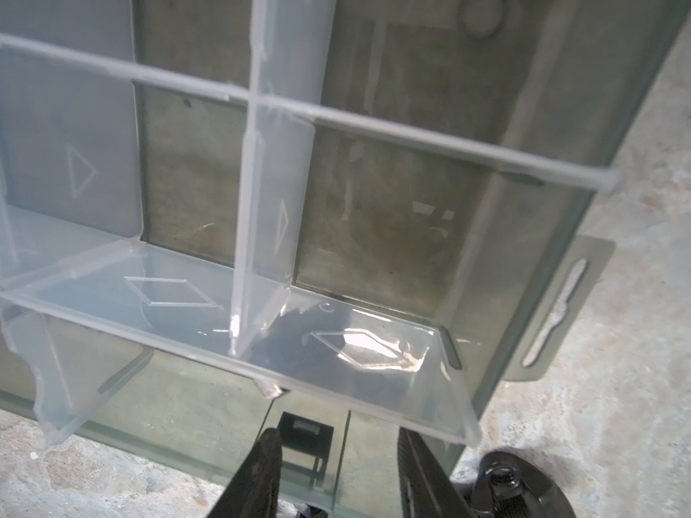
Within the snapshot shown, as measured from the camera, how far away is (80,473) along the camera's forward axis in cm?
21.6

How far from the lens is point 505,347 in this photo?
0.082 m

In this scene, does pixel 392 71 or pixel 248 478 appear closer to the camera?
pixel 248 478

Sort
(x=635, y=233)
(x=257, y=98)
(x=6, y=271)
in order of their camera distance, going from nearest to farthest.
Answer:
(x=257, y=98)
(x=6, y=271)
(x=635, y=233)

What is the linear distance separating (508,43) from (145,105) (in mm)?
134

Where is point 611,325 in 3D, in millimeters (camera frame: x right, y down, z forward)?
(111, 26, 122)

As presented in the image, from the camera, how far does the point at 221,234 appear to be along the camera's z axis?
0.133 metres

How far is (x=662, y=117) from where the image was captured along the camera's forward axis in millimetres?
100

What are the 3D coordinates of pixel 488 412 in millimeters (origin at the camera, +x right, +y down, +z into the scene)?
(72, 72, 144)

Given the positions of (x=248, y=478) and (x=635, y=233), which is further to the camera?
(x=635, y=233)

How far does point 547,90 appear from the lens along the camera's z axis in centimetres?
10.1

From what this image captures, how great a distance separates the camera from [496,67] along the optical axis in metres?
0.100

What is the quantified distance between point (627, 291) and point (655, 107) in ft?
0.204

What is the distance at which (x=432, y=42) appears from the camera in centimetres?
10.0

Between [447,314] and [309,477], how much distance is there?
0.087 meters

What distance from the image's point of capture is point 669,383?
0.125 metres

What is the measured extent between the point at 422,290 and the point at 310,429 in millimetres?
82
